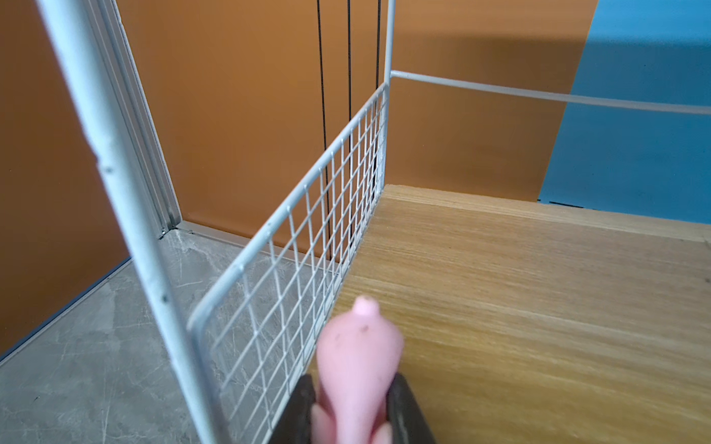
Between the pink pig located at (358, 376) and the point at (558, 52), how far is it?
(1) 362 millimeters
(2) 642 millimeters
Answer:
(1)
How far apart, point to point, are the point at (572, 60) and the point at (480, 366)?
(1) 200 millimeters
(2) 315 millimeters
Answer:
(2)
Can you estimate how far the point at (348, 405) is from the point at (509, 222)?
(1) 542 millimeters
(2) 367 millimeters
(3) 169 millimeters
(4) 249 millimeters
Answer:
(3)
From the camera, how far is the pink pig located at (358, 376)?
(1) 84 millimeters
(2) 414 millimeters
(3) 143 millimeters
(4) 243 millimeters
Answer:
(1)
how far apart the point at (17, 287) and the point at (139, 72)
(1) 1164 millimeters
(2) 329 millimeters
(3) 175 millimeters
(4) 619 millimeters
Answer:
(2)
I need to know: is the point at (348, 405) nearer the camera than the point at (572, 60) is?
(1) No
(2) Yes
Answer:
(2)
